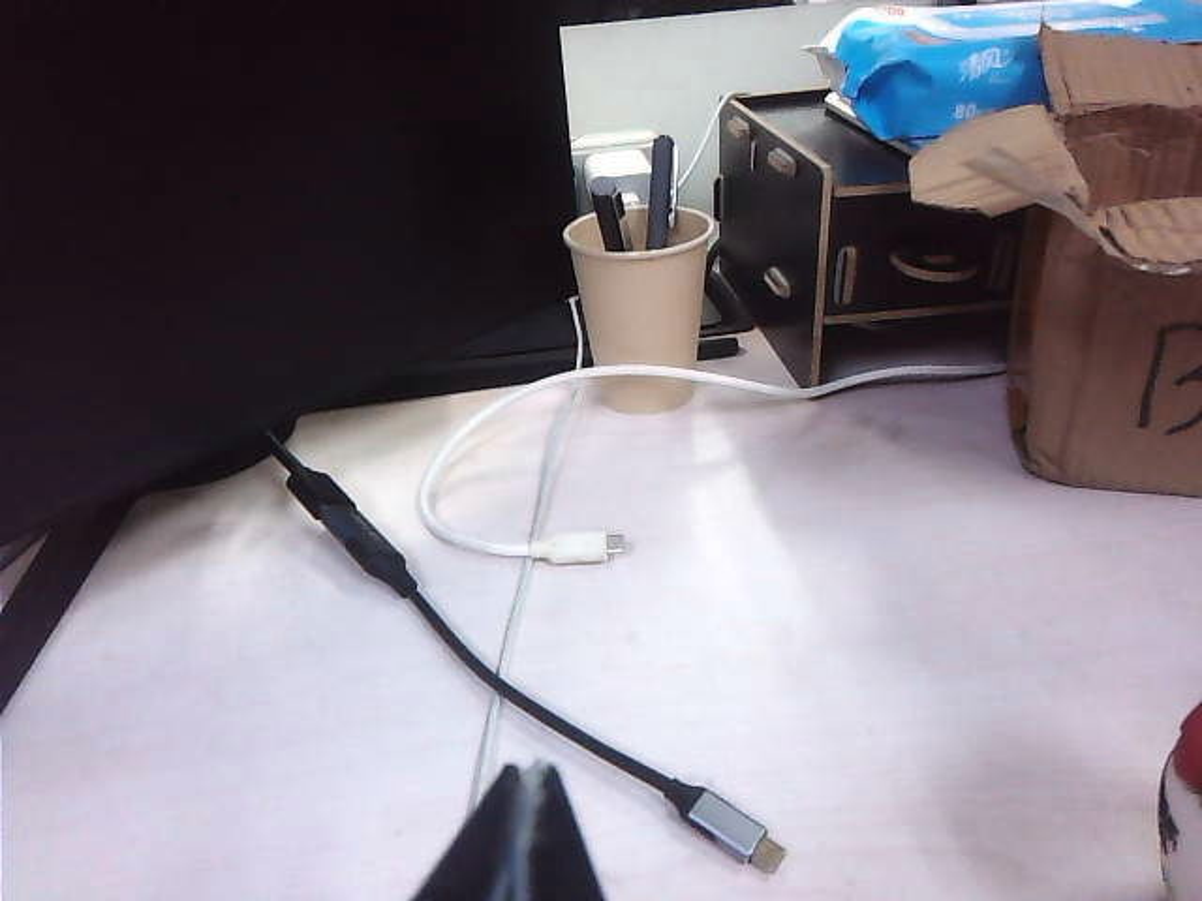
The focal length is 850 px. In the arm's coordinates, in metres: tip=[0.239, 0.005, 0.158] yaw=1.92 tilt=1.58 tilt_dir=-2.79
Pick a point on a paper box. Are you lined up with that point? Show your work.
Paper box: pixel (1109, 299)
Going straight down, the gripper lands: below the picture
Error right in the picture ≈ 0.194 m
Error up in the picture ≈ 0.259 m
Picture right, in the arm's axes = (cos(yaw), sin(yaw)) = (cos(1.92), sin(1.92)) = (-0.342, 0.940)
Picture up, in the arm's axes = (-sin(yaw), cos(yaw)) = (-0.940, -0.342)
Move = error right × picture right + error up × picture up = 0.194 × (-0.342, 0.940) + 0.259 × (-0.940, -0.342) = (-0.310, 0.094) m
New position = tip + move = (0.239, 0.005) + (-0.310, 0.094) = (-0.071, 0.099) m
Distance to move = √((-0.310)² + 0.094²) = 0.324 m
Lined up (within 0.02 m)? 0.324 ≥ 0.02, so no
